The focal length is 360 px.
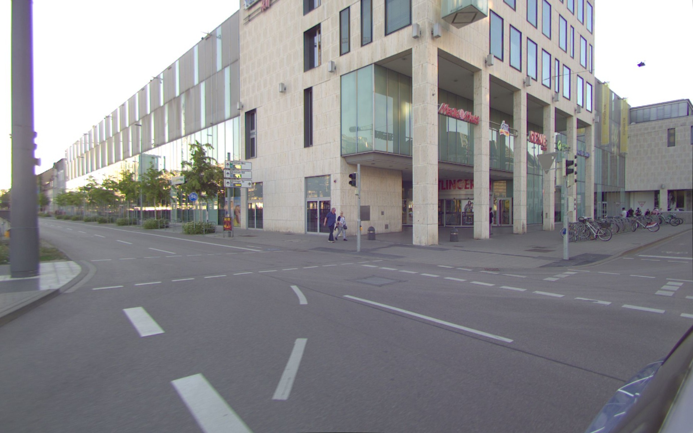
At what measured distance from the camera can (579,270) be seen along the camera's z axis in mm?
9785

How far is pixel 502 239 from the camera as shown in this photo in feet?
60.5

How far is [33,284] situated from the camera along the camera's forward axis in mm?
6984

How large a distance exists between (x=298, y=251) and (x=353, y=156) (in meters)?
7.86

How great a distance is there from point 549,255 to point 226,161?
18.0 metres

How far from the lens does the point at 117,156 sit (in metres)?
57.3

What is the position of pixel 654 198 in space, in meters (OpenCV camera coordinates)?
(48.32, -1.97, 55.37)

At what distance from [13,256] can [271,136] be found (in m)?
19.2

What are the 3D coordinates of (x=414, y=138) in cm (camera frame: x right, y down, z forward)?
(347, -342, 1712)

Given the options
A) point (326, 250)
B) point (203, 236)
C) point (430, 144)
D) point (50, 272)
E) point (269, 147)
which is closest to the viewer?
point (50, 272)

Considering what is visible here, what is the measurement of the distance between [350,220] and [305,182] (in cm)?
412

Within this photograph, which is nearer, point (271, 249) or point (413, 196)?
point (271, 249)

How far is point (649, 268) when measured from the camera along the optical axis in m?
10.0

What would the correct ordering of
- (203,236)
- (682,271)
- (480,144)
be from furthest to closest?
(203,236) → (480,144) → (682,271)

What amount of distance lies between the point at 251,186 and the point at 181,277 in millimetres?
20581

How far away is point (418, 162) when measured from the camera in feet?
55.7

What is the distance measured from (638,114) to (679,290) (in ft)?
216

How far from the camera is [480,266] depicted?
1074 centimetres

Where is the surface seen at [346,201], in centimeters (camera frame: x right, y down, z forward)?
(25, -59, 2105)

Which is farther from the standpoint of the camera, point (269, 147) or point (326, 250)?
point (269, 147)

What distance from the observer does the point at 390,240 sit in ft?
59.8

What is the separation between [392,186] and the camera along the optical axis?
24.1m

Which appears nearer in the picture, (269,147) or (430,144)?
(430,144)
